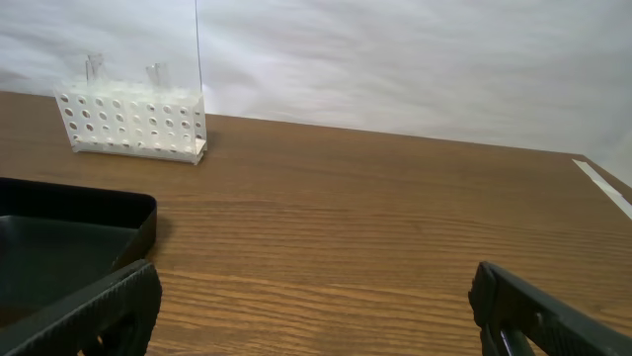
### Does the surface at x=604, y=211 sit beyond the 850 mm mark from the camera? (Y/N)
N

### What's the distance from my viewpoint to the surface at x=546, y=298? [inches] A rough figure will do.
3

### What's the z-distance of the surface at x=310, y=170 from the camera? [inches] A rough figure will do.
19

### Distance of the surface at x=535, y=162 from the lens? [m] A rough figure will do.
0.61

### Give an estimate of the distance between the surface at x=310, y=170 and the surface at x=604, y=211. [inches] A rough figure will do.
18

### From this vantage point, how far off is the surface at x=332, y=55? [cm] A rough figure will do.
57

